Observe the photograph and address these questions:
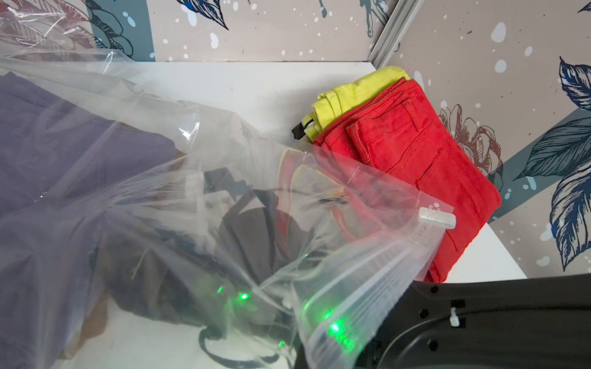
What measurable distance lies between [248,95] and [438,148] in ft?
1.191

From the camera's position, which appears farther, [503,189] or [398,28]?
[398,28]

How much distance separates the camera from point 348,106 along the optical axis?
1.461 feet

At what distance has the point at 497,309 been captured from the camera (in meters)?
0.152

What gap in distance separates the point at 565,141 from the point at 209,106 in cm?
65.5

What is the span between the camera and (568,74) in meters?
0.469

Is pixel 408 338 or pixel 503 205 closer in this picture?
pixel 408 338

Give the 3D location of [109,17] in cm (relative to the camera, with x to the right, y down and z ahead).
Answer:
(-30.5, -25.8, 49.6)

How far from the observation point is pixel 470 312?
0.518 ft

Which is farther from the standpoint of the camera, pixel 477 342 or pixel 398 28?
pixel 398 28

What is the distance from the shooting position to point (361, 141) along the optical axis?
1.218 ft

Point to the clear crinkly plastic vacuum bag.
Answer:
[184,185]

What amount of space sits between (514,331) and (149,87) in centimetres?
56.0

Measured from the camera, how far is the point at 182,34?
56.4cm

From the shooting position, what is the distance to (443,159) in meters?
0.441

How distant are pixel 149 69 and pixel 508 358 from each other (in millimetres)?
603

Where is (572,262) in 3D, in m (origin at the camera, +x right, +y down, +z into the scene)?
(0.547, 0.144, 0.519)

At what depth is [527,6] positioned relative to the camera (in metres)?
0.500
